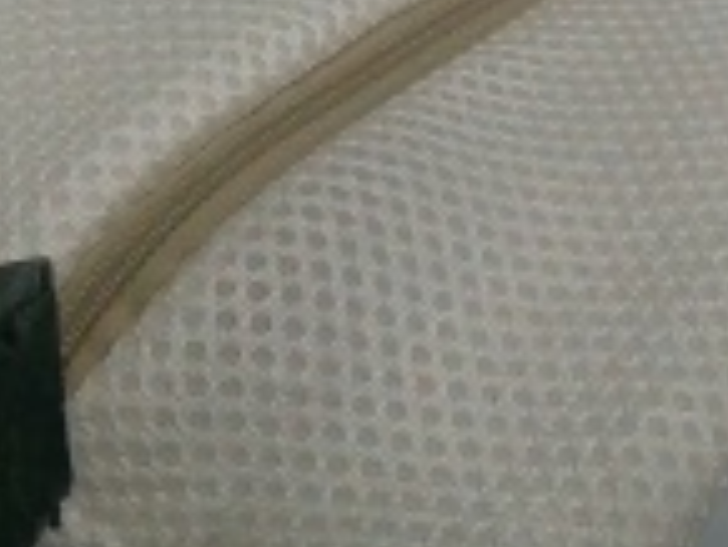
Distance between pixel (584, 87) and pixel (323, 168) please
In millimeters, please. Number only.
51
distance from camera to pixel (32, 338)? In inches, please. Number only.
3.5
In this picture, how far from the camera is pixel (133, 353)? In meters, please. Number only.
0.125
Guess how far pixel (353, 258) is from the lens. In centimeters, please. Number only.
14.7
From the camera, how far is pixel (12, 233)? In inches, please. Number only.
5.7
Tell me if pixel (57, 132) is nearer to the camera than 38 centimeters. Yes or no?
yes
